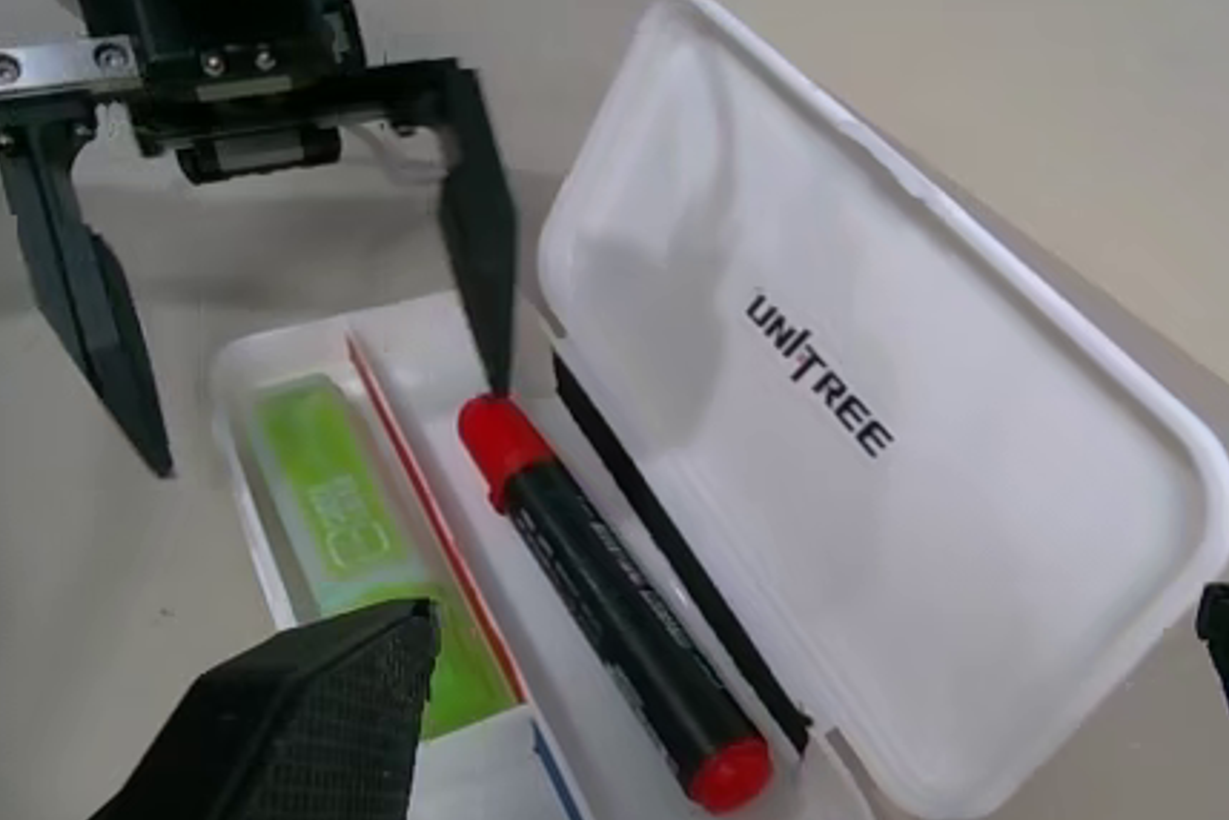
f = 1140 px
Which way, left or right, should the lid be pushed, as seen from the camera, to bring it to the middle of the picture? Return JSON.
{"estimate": "left"}
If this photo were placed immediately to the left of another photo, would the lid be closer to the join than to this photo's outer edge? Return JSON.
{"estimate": "yes"}
